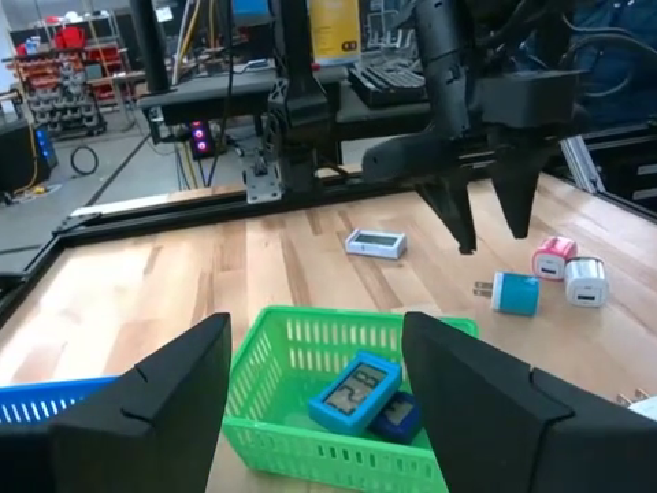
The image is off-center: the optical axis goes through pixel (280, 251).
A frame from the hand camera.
Vector, fingertips to the blue clock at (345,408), camera axes x right, y down, z forward, mm. Answer: (30, 78, 162)
